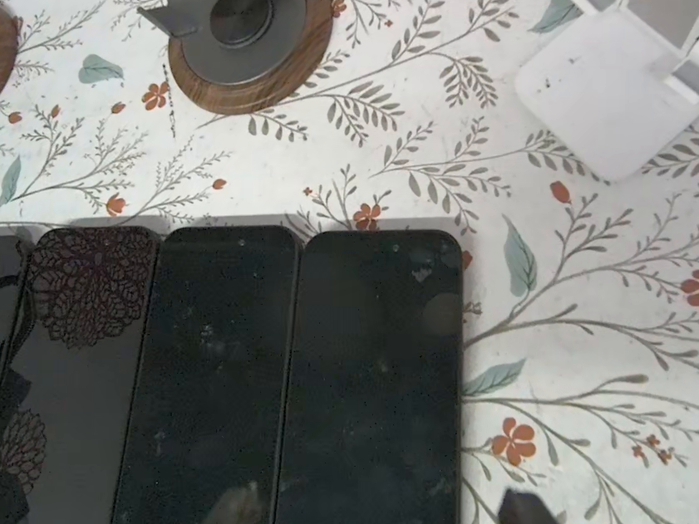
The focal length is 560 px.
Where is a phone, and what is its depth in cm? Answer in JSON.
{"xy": [366, 501], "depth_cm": 20.9}
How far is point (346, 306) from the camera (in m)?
0.233
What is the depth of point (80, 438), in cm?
24.6
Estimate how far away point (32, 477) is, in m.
0.245
